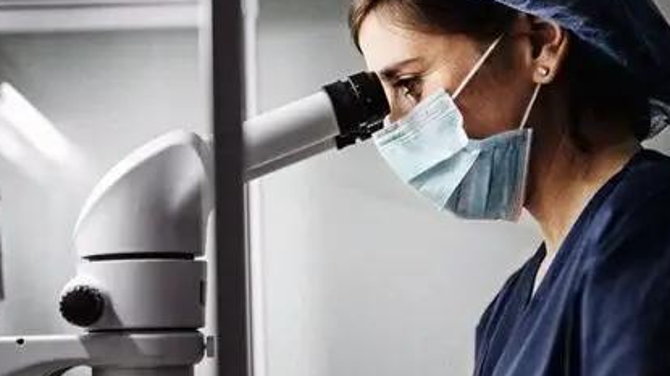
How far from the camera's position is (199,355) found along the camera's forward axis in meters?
0.83

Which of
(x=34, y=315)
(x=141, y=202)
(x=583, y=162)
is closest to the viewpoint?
(x=141, y=202)

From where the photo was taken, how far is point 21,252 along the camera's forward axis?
1.63m

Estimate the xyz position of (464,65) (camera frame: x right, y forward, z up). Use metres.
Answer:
(0.14, 1.09, 0.13)

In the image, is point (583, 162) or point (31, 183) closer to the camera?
point (583, 162)

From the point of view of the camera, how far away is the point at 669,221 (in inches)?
33.8

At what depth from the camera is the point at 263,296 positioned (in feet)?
5.79

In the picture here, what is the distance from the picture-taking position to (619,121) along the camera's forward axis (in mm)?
1092

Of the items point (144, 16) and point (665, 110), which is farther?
point (144, 16)

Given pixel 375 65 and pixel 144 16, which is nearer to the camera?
pixel 375 65

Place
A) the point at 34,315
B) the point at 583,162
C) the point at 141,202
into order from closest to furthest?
the point at 141,202 → the point at 583,162 → the point at 34,315

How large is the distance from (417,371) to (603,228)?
0.94 metres

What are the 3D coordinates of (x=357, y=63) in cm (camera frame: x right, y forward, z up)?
(4, 182, 22)

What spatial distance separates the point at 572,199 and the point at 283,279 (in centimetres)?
80

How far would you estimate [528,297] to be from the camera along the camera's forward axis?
1.11m

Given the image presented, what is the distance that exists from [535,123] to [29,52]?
3.08 feet

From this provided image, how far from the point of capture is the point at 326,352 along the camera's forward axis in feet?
5.82

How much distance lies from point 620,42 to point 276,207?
874 millimetres

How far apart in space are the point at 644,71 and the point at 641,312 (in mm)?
332

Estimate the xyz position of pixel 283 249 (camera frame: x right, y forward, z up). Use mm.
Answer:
(-93, 1785, -111)

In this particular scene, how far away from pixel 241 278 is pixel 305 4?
1.43 m

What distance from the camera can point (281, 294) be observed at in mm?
1776

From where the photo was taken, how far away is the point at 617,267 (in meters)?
0.86
